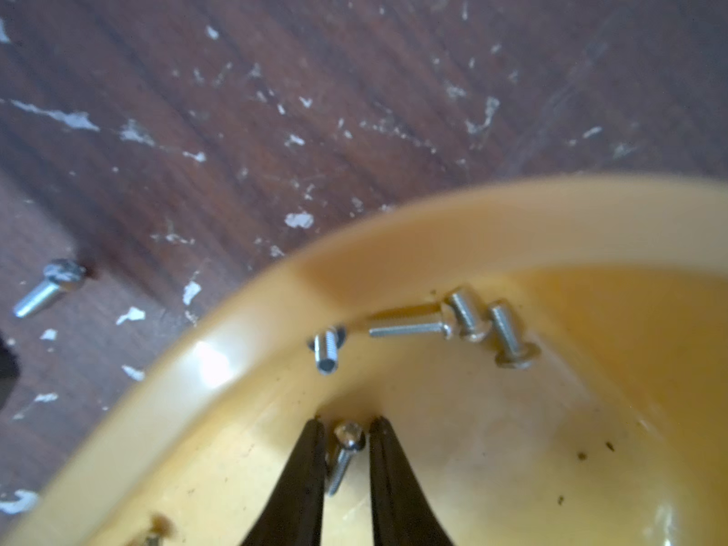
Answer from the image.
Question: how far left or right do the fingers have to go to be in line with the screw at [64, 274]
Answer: About 8.1 centimeters left, I think.

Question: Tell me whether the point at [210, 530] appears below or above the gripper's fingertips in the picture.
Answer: The point at [210, 530] appears below the gripper's fingertips in the picture.

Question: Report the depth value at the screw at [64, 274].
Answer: Maybe 8.8 centimeters.

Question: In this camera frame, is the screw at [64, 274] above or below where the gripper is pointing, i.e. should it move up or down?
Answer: Up from the camera's view.

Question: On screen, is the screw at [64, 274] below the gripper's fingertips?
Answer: No.

